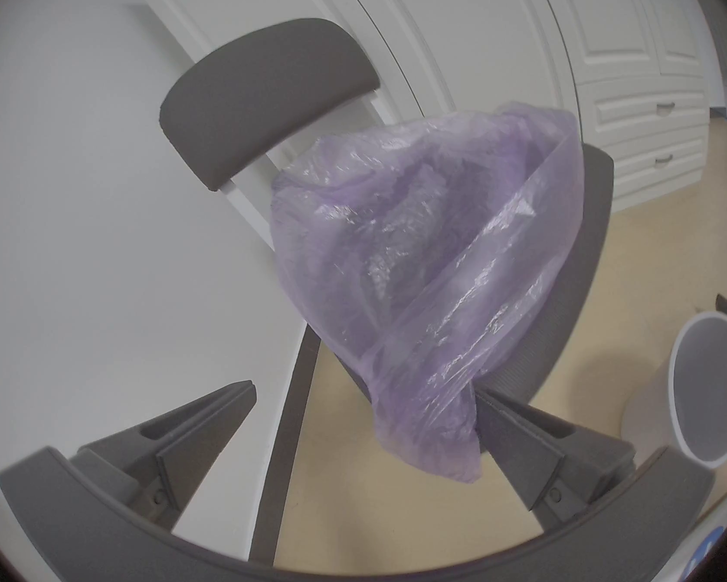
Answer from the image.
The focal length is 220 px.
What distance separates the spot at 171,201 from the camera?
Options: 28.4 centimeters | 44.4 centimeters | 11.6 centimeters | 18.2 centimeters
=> 44.4 centimeters
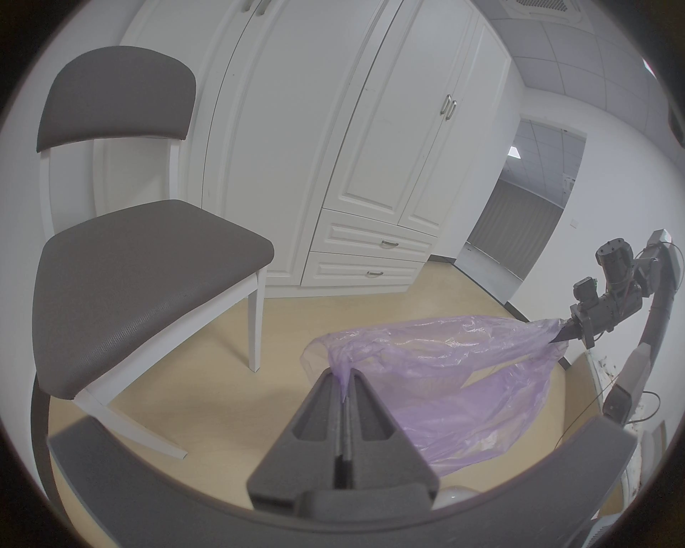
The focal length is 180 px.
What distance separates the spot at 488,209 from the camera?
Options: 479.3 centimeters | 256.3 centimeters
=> 479.3 centimeters
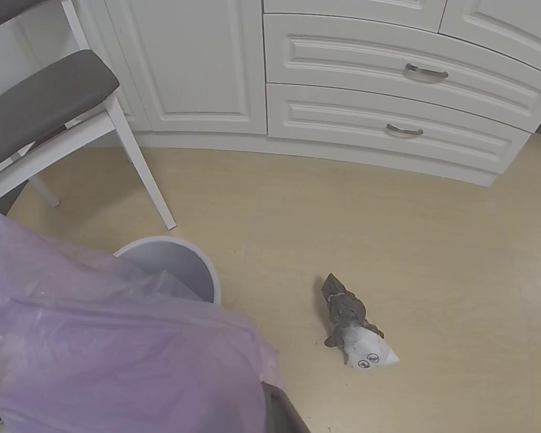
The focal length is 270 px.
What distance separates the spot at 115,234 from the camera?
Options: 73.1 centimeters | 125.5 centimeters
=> 73.1 centimeters
